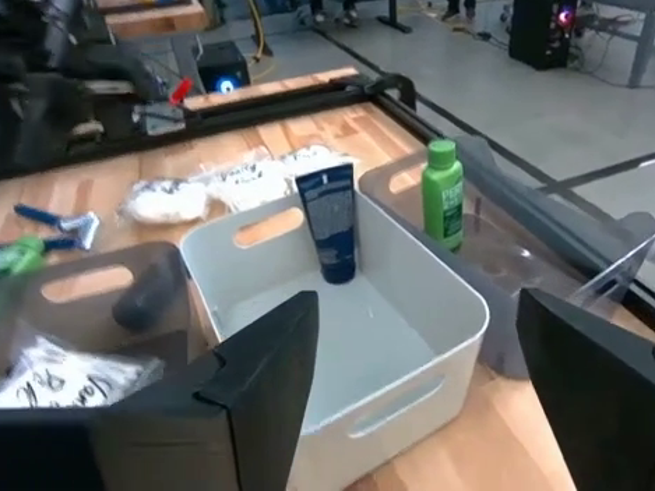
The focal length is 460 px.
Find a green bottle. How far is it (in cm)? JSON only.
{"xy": [443, 194], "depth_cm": 38.1}
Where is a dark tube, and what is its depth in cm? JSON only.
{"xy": [331, 226], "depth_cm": 35.9}
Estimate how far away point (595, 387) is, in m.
0.075
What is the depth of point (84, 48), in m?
0.381
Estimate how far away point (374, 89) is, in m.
0.714
